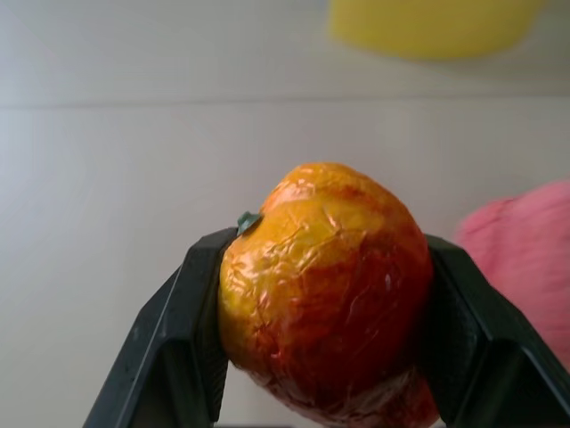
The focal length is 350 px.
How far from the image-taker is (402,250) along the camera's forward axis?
0.212ft

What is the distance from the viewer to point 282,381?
0.208ft

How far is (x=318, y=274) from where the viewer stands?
0.061 metres

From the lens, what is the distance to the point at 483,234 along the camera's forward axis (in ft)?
0.445

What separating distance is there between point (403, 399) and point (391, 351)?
15mm

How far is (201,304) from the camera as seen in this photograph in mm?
63

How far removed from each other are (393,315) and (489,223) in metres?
0.094

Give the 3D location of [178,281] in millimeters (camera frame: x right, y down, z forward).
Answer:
(-21, 13, 68)

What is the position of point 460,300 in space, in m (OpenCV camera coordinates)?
(0.032, 0.015, 0.062)

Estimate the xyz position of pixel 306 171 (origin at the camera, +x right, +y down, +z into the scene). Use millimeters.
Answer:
(5, -10, 81)

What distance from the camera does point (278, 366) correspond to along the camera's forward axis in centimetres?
6.3

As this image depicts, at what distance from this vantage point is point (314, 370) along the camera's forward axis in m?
0.062

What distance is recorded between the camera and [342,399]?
0.064 metres

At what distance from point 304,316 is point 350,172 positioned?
3.5cm

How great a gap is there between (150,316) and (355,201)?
4.4cm

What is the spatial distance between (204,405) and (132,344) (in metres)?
0.019

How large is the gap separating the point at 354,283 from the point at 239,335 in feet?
0.078

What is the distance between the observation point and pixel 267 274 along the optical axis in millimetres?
64
